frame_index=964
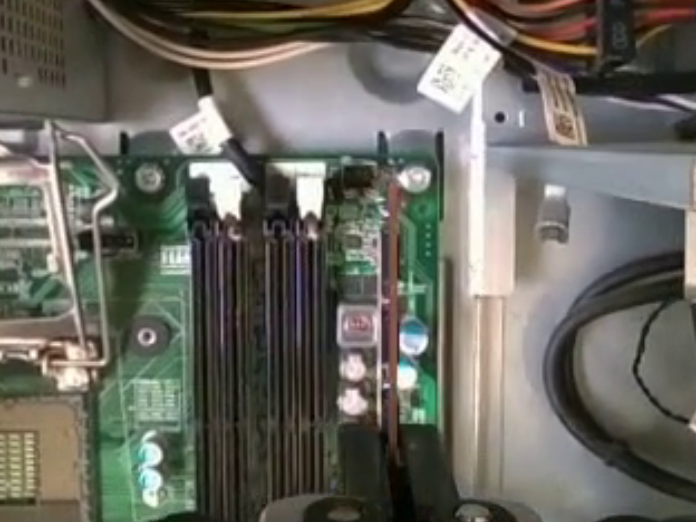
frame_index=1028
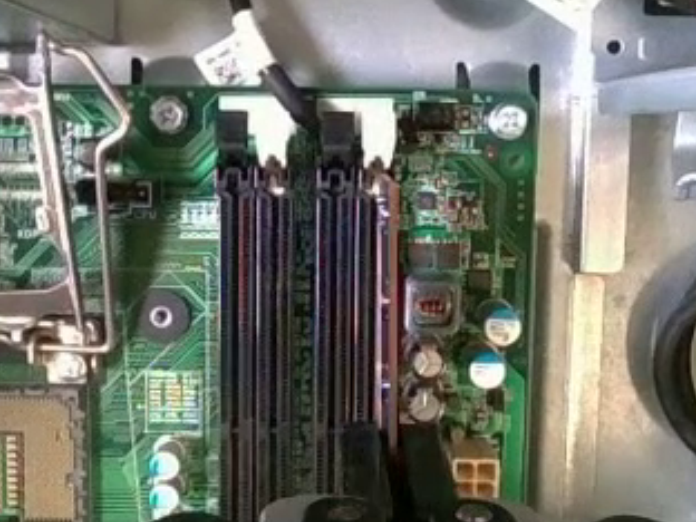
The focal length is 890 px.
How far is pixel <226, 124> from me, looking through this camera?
About 17.0 cm.

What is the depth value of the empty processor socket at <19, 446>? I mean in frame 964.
About 24.6 cm.

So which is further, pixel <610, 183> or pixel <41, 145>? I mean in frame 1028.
Pixel <610, 183>.

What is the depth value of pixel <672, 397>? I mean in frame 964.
About 26.7 cm.

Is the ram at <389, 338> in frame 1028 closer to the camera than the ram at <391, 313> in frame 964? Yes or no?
Yes.

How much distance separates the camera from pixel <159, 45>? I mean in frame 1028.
About 19.3 cm.

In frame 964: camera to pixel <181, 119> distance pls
About 24.5 cm.

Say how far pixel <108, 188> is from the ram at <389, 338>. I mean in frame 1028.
About 6.6 cm.

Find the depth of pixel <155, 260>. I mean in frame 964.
About 24.1 cm.

